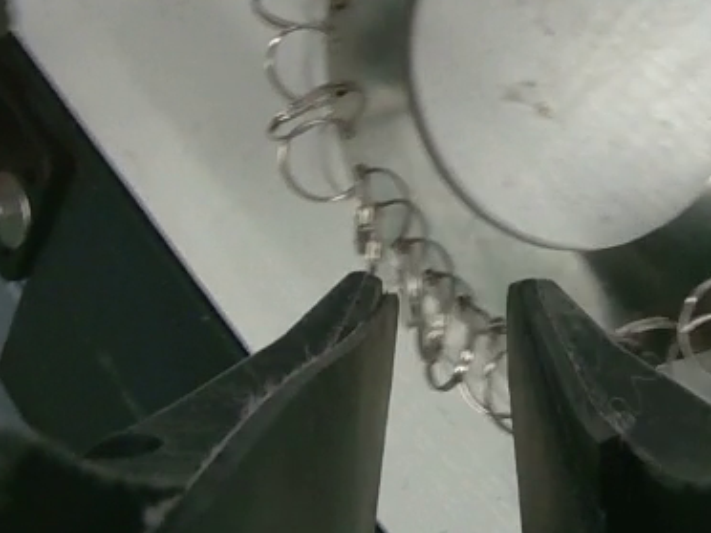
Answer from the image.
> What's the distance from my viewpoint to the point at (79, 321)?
341 mm
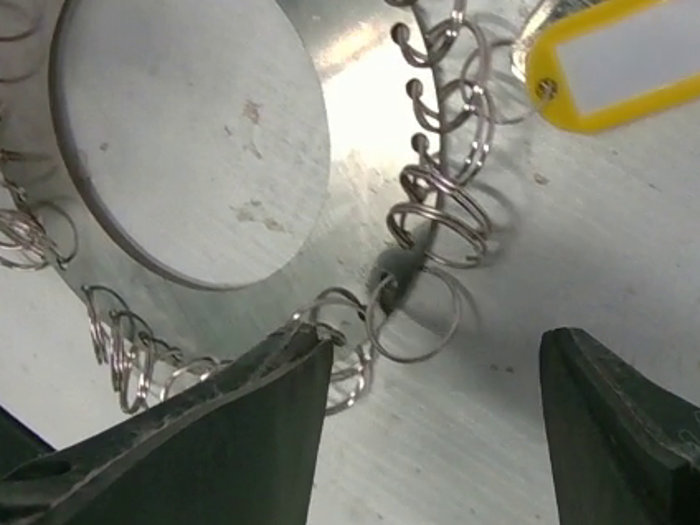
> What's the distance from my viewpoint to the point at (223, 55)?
174 mm
